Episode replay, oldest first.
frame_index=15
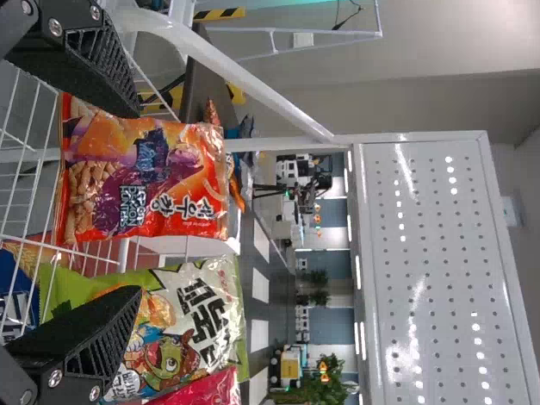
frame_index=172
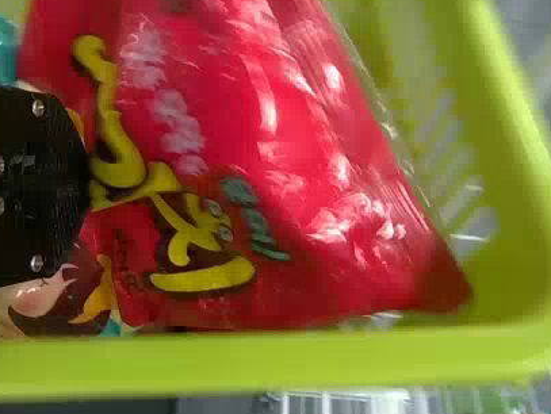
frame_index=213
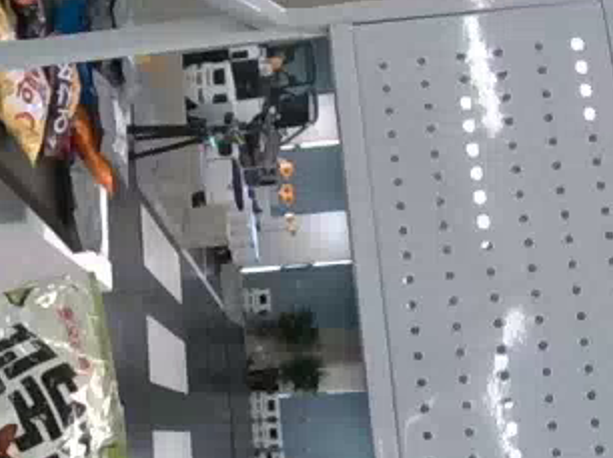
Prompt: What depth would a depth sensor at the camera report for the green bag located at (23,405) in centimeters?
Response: Roughly 45.8 centimetres.

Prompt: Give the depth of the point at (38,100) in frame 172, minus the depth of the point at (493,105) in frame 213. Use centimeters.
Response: -40.3 centimetres.

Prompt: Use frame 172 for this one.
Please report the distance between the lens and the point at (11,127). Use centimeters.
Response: Roughly 12.8 centimetres.

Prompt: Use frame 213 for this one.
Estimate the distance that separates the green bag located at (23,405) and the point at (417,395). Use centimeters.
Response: Roughly 24.2 centimetres.

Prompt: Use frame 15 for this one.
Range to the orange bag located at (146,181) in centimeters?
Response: Roughly 42.1 centimetres.

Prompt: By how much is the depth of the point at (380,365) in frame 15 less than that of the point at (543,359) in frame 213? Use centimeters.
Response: 9.3 centimetres.

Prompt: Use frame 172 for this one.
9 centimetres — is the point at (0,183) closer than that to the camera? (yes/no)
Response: No.

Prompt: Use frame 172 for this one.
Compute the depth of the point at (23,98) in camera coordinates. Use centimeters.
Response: Roughly 13.1 centimetres.

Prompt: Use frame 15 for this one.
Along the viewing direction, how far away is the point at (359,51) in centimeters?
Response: Roughly 196.1 centimetres.

